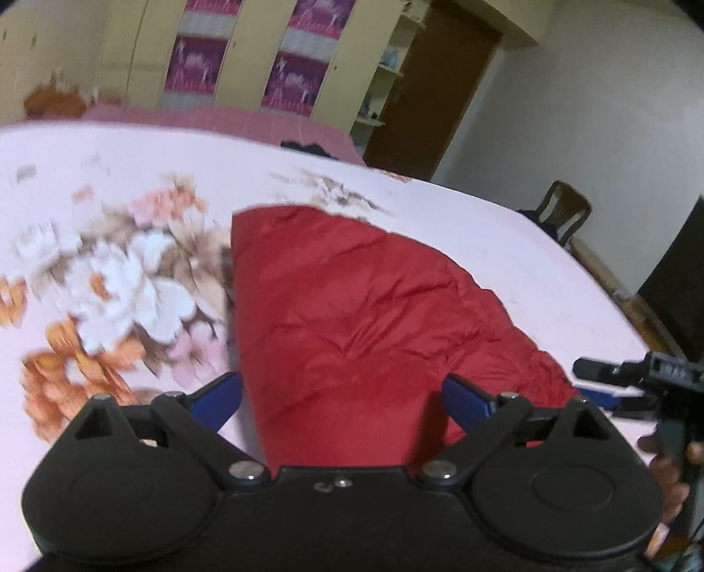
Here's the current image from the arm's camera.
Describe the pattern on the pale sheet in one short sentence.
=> It has large flowers in white, orange and pink with brownish leaves.
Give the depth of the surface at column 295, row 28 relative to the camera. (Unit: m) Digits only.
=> 1.71
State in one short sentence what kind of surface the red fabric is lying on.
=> The red fabric is lying on a flat surface covered with a pale cloth, in an indoor room.
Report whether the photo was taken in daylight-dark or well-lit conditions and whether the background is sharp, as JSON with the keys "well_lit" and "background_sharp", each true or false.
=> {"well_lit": true, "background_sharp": false}
